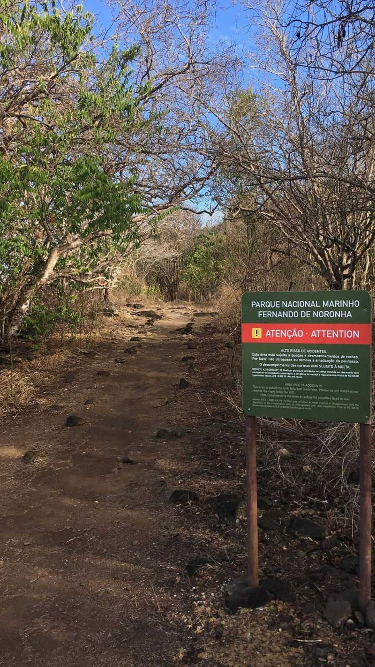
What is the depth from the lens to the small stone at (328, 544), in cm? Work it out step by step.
Edges: (319, 545), (340, 542)
Physical size across the line of sight: about 14.7 cm
Size in the image = sqrt((340 - 319)^2 + (545 - 542)^2) = 21 px
Focal length: about 480 px
Distance = focal length * physical size / size in the image = 480 * 14.7 / 21 = 336.0 cm
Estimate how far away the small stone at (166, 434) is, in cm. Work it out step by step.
Edges: (155, 433), (180, 436)
Physical size across the line of sight: about 32.6 cm
Size in the image = sqrt((180 - 155)^2 + (436 - 433)^2) = 25 px
Distance = focal length * physical size / size in the image = 480 * 32.6 / 25 = 625.9 cm
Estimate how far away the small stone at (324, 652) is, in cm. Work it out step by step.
Edges: (312, 653), (333, 653)
Physical size across the line of sight: about 10.9 cm
Size in the image = 333 - 312 = 21 px
Distance = focal length * physical size / size in the image = 480 * 10.9 / 21 = 249.1 cm
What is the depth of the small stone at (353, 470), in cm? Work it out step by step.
Edges: (356, 459), (356, 485)
Physical size across the line of sight: about 22.6 cm
Size in the image = 485 - 459 = 26 px
Distance = focal length * physical size / size in the image = 480 * 22.6 / 26 = 417.2 cm
